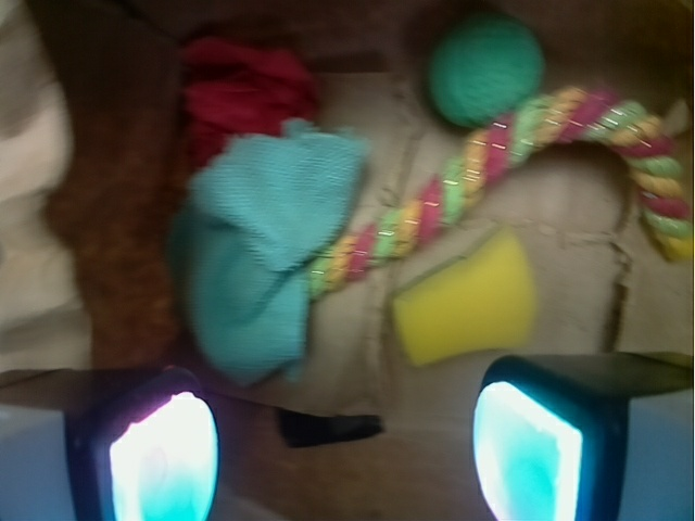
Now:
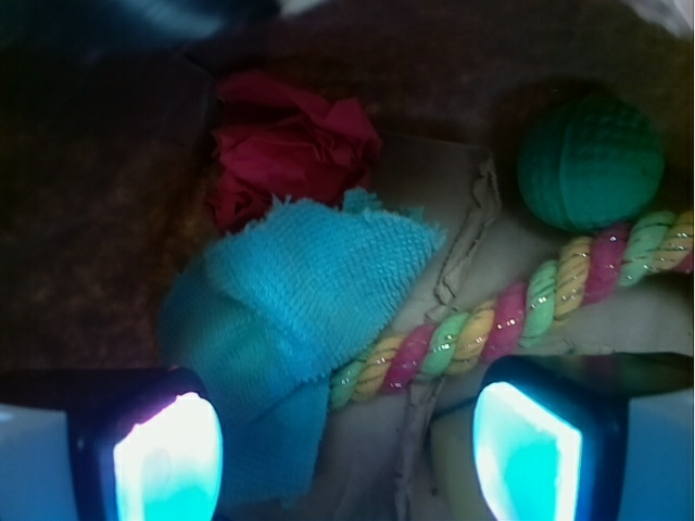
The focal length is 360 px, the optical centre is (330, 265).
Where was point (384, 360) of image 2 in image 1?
[346, 254]
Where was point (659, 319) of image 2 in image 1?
[574, 192]
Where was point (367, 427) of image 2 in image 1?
[344, 310]
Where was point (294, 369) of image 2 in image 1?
[273, 263]
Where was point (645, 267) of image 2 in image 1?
[531, 144]
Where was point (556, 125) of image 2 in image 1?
[449, 43]
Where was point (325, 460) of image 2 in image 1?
[316, 341]
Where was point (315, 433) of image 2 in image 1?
[300, 314]
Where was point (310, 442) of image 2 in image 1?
[297, 320]
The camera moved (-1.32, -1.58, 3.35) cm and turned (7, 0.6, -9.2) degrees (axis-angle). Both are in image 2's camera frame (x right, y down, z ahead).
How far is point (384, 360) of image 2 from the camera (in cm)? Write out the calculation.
Match in image 1: (346, 254)
Lens distortion: small
Without the rotation = (346, 254) rotated by (-7, -0.6, 9.2) degrees = (340, 300)
Disparity in y = 300 − 360 = -60 px
Pixels from centre = 300 − 265 = 35 px
Depth = (focal length × move down − pixels from centre × move ahead) ÷ disparity = (360 × (-1.58) − 35 × 3.35) ÷ (-60) = (-568.8 − 117.25) ÷ (-60) = -686.05 ÷ (-60) = 11.4 cm
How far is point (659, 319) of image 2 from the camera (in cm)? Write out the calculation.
Match in image 1: (574, 192)
Lens distortion: too large to triangulate
Depth by eye ≈ 12.0 cm
